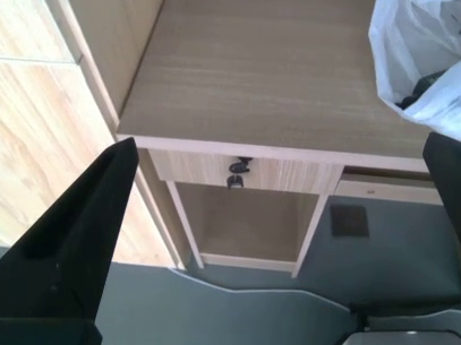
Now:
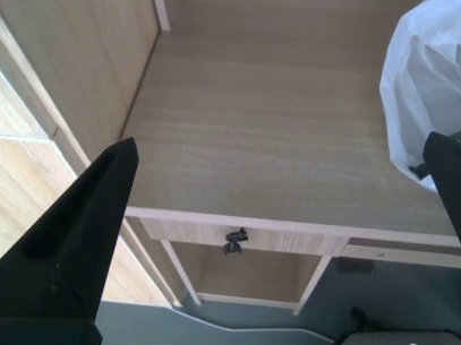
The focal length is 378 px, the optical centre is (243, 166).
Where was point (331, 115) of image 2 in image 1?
[325, 62]
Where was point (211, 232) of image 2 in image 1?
[215, 167]
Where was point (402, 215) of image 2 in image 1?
[388, 143]
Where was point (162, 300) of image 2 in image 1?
[167, 258]
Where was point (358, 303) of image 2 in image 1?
[354, 266]
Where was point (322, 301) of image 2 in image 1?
[319, 264]
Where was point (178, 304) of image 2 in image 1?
[182, 268]
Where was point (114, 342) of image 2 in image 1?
[122, 301]
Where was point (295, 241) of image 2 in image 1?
[292, 176]
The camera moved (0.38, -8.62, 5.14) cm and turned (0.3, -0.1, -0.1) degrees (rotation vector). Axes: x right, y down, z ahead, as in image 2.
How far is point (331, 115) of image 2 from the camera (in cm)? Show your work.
Same point in image 1: (325, 62)
Lens distortion: small
Without the rotation = (325, 62) rotated by (-0.3, 0.1, 0.1) degrees = (326, 64)
Disparity in y = 64 - 115 = -51 px
Pixels from centre = 64 - 166 = -102 px
Depth = (focal length * move down - pixels from centre * move ahead) / disparity = (378 * (-8.62) - (-102) * 5.14) / (-51) = (-3258.36 - (-524.28)) / (-51) = -2734.08 / (-51) = 53.6 cm
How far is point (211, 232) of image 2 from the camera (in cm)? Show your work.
Same point in image 1: (215, 167)
Lens distortion: small
Without the rotation = (215, 167) rotated by (-0.3, 0.1, 0.1) degrees = (216, 169)
Disparity in y = 169 - 232 = -63 px
Pixels from centre = 169 - 166 = 3 px
Depth = (focal length * move down - pixels from centre * move ahead) / disparity = (378 * (-8.62) - 3 * 5.14) / (-63) = (-3258.36 - 15.42) / (-63) = -3273.78 / (-63) = 52.0 cm
